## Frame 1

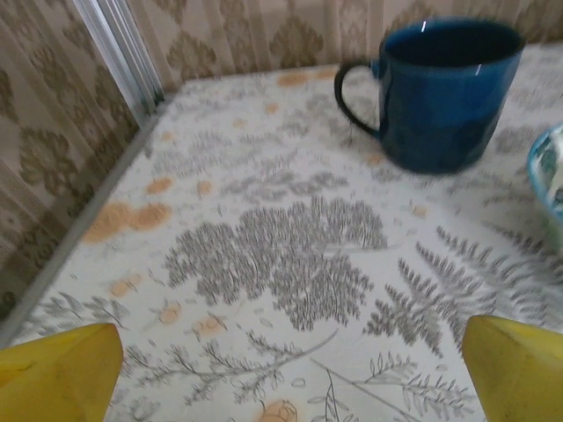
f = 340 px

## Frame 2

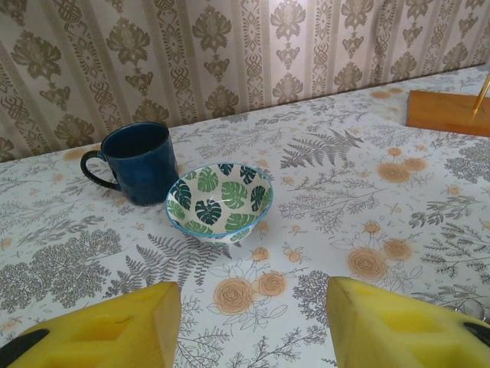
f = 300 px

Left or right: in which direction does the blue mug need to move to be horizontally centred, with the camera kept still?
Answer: right
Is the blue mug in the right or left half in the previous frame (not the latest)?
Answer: right
